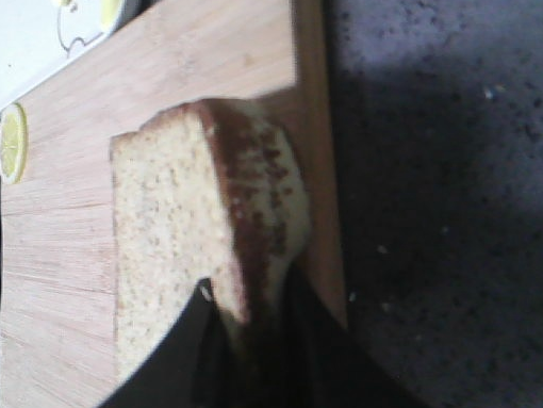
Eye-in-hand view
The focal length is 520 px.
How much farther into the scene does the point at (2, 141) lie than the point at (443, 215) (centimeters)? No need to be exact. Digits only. 24
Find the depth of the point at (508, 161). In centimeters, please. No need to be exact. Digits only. 14
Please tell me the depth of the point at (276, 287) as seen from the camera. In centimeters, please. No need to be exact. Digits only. 10
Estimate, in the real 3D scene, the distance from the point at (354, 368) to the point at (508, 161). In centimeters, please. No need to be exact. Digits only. 8
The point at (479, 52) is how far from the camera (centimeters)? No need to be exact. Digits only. 14
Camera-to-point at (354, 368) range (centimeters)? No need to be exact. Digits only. 8
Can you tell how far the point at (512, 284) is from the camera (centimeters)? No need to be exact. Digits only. 13
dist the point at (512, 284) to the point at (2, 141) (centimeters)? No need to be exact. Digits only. 37
